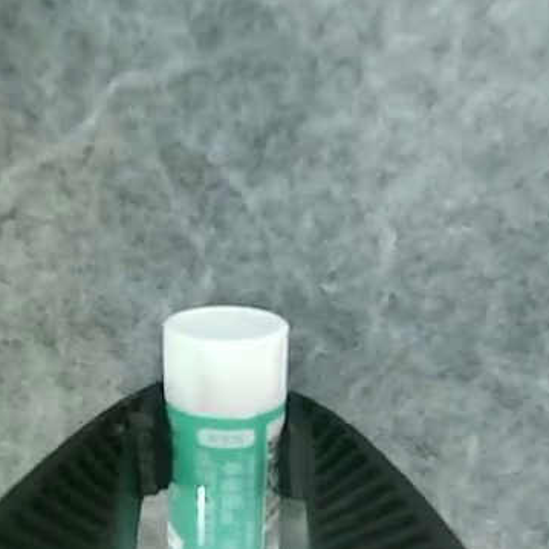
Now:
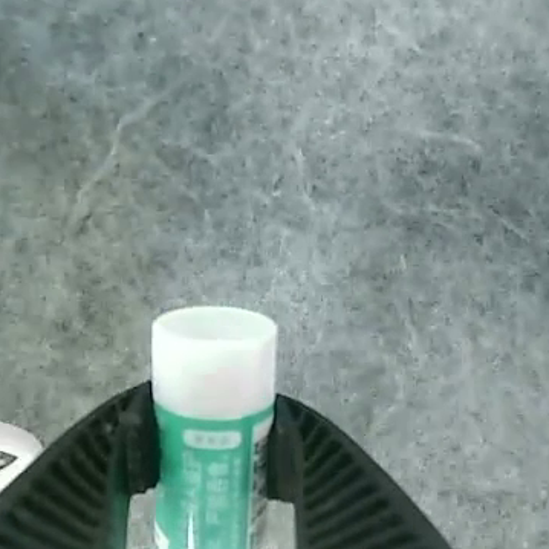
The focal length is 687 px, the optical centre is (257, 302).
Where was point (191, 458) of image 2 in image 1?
moved
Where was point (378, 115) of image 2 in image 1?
[530, 224]
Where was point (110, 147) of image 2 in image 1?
[87, 113]
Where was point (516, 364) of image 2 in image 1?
out of view
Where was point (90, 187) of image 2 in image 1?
[30, 168]
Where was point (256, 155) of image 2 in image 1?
[321, 215]
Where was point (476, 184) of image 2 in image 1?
out of view
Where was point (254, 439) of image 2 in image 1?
moved
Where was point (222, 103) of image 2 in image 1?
[300, 112]
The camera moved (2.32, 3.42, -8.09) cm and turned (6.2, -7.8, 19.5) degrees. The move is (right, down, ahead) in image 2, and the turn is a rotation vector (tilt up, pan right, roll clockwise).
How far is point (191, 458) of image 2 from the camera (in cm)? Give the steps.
In image 1: it moved, so can't triangulate
Depth: about 11.6 cm
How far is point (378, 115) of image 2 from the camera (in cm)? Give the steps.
In image 1: (530, 224)
Lens distortion: small
Without the rotation = (530, 224) rotated by (-6.2, 7.8, -19.5) degrees = (606, 188)
Disparity in x = 606 - 378 = 228 px
Pixels from centre = 606 - 257 = 349 px
Depth = (focal length * move right - pixels from centre * move ahead) / disparity = (687 * 2.32 - 349 * (-8.09)) / 228 = (1593.84 - (-2823.41)) / 228 = 4417.25 / 228 = 19.4 cm
